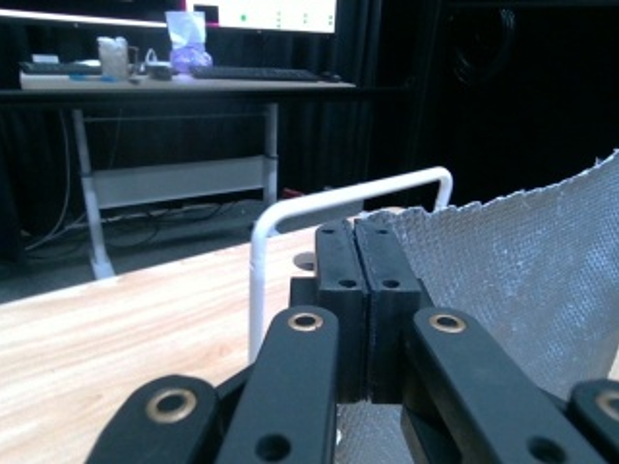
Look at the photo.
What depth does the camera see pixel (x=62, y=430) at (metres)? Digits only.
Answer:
0.302
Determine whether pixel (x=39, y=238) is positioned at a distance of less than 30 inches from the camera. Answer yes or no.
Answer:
no
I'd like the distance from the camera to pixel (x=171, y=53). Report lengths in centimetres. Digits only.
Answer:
143.3
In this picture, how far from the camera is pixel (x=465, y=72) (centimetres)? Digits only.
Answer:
142.3
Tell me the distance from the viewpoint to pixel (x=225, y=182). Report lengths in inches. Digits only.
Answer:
70.6
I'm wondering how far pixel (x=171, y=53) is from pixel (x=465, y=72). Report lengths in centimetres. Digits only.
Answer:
100.6
